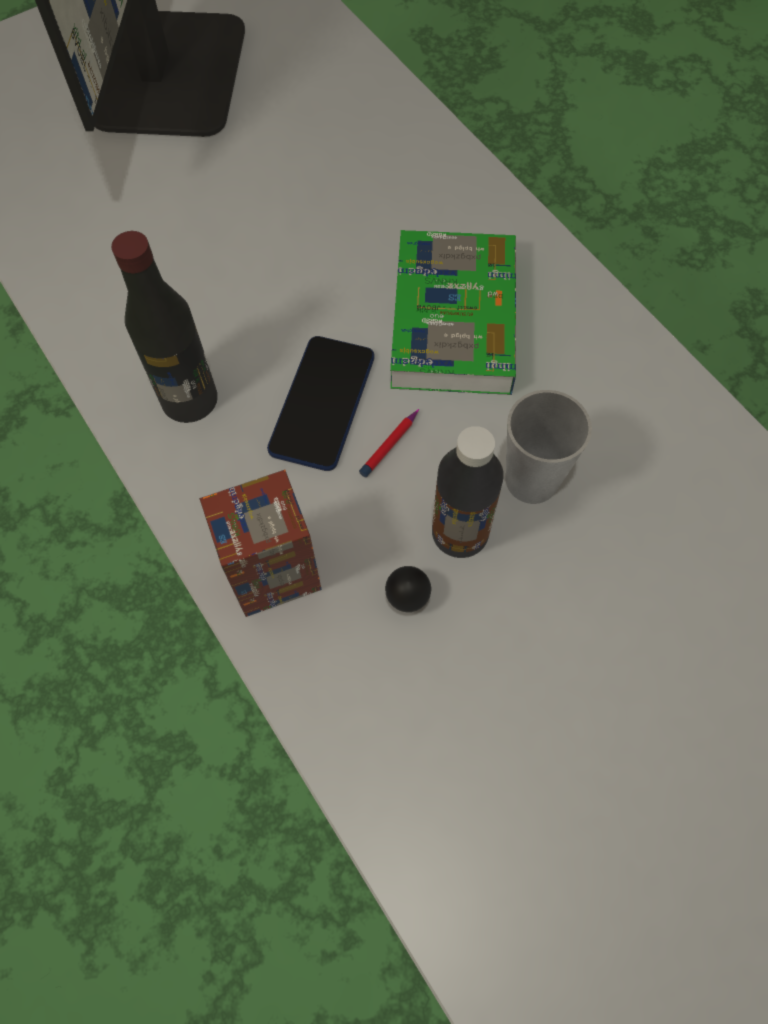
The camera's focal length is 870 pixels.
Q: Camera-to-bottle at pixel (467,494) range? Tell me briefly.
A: Close to 725 millimeters.
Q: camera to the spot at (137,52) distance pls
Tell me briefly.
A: Depth: 1073 millimeters.
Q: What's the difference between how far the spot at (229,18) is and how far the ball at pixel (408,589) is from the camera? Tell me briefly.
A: About 375 millimeters.
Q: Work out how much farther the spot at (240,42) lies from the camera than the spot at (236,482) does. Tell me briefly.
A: by 263 millimeters
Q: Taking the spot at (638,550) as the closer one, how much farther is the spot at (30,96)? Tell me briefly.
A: About 271 millimeters further away.
